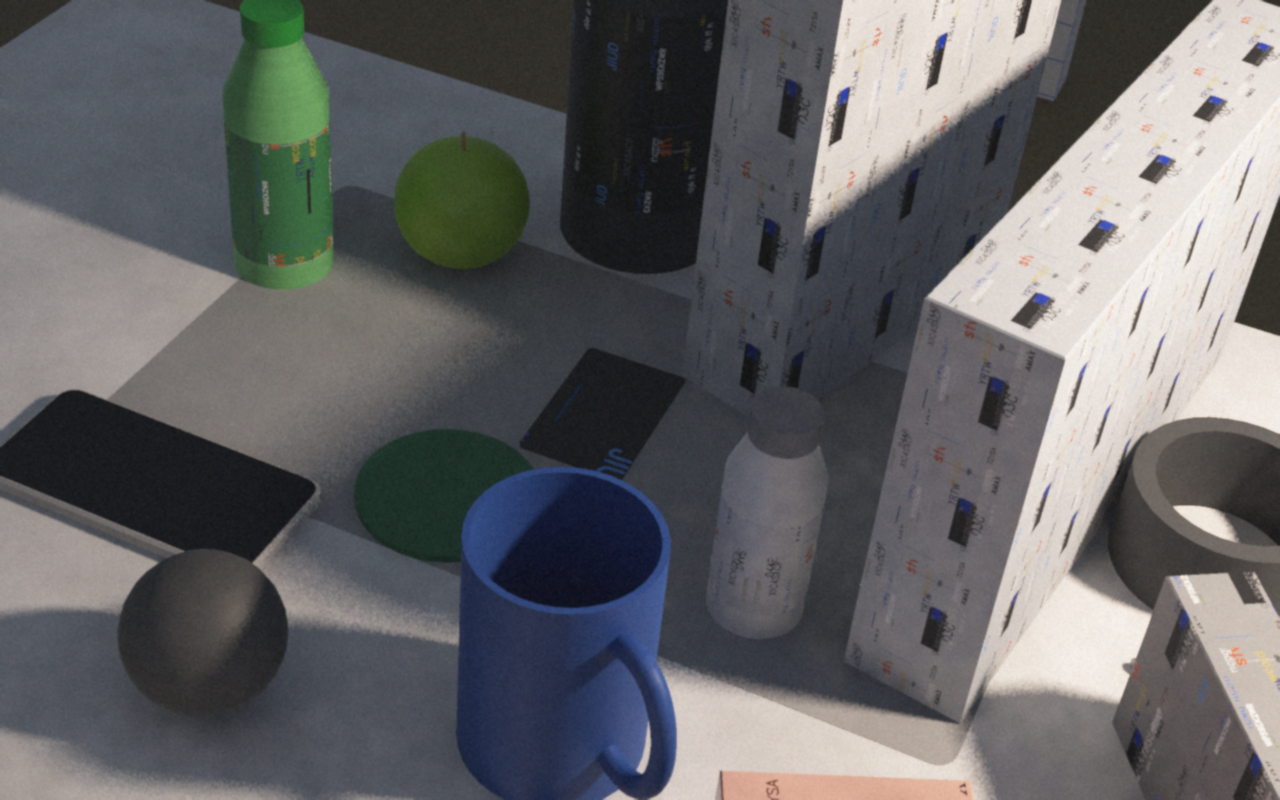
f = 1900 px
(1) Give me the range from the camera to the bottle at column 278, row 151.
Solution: roughly 0.932 m
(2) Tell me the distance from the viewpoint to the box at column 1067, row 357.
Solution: roughly 0.671 m
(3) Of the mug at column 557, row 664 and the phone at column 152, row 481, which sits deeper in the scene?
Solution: the phone
